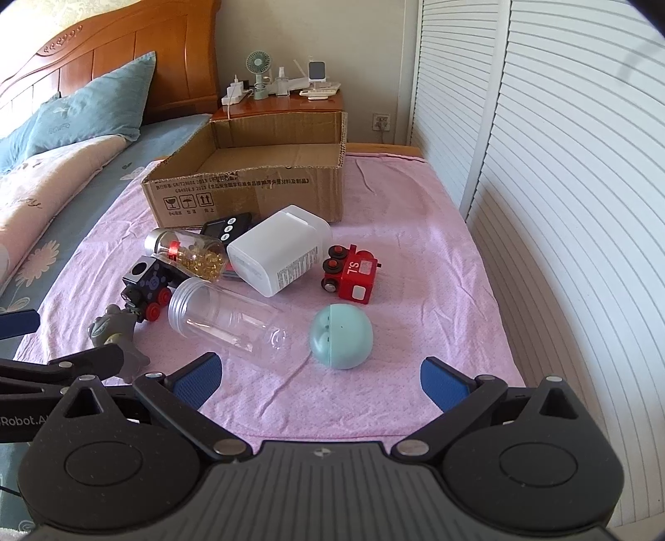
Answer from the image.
how far away is the teal ball located at (341, 334) from the spot at pixel (304, 152)
Answer:
Close to 369 mm.
What's the camera's distance to the spot at pixel (425, 217)?
Answer:
Depth: 378 mm.
What depth does the camera see the teal ball located at (341, 334) at?
Answer:
240 mm from the camera.
What's the z-distance of the spot at pixel (230, 149) from the camera?
Answer:
526 mm.
Compute the depth of the spot at pixel (304, 152) in camera coordinates.
Answer:
Its depth is about 493 mm.
